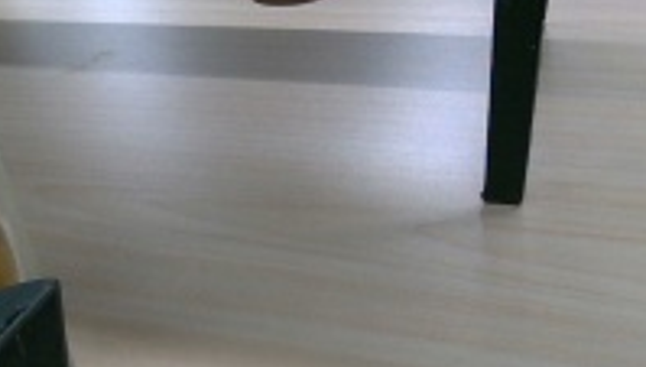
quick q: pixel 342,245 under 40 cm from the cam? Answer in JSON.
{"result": true}
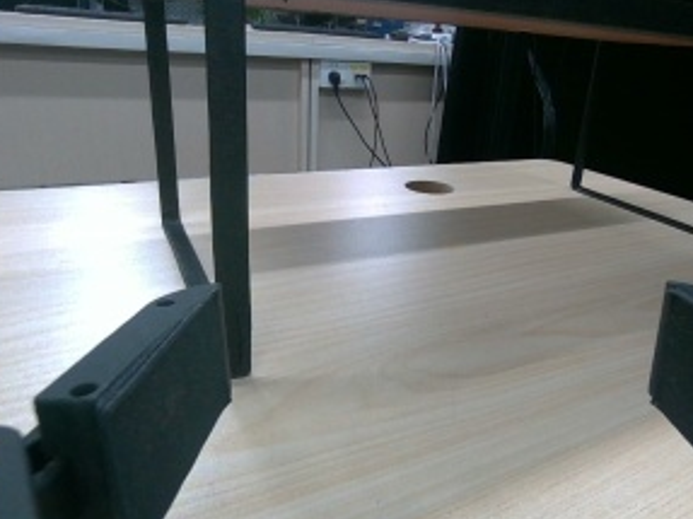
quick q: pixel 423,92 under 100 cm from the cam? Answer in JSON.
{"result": false}
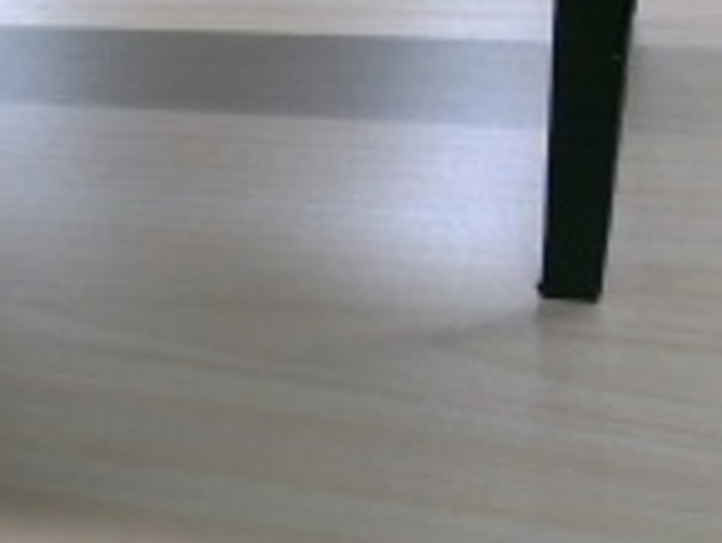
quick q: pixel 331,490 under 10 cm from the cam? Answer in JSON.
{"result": false}
